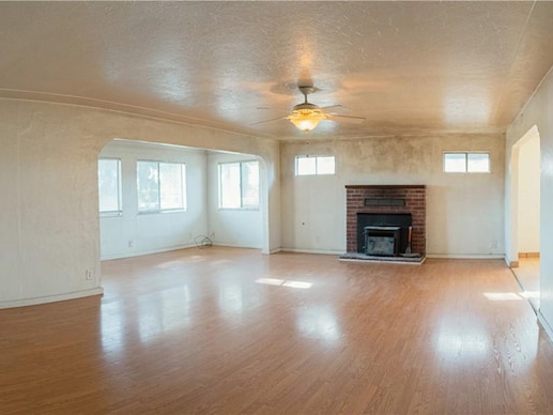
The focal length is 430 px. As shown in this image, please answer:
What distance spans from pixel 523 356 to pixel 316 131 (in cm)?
537

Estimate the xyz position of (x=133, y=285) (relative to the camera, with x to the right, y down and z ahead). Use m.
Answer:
(-2.08, 1.13, 6.37)

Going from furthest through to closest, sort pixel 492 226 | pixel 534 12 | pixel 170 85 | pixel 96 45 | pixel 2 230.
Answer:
pixel 492 226 > pixel 2 230 > pixel 170 85 > pixel 96 45 > pixel 534 12

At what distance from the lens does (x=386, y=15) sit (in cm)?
261

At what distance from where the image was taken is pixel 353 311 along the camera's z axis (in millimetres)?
4666

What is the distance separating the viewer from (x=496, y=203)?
7.87 meters

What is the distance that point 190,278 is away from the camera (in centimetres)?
675

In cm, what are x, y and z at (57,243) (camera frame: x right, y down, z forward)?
(-270, 44, 545)

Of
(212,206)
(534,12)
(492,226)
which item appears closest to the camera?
(534,12)

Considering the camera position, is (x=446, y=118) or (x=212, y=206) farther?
(x=212, y=206)

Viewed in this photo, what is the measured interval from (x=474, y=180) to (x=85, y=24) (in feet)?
23.7

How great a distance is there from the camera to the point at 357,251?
8514mm

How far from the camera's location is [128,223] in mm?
9263

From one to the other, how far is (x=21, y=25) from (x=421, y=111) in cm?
469

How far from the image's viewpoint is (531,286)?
5625 millimetres

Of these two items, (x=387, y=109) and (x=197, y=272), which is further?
(x=197, y=272)

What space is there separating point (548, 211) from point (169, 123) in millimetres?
5119

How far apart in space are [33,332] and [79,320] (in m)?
0.44

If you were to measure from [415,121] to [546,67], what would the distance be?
2996mm

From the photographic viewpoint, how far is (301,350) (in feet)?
11.8

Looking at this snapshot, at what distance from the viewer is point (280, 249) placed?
9572 mm

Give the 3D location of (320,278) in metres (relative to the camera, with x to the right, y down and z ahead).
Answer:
(0.68, 1.09, 6.53)

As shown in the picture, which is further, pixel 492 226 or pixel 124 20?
pixel 492 226
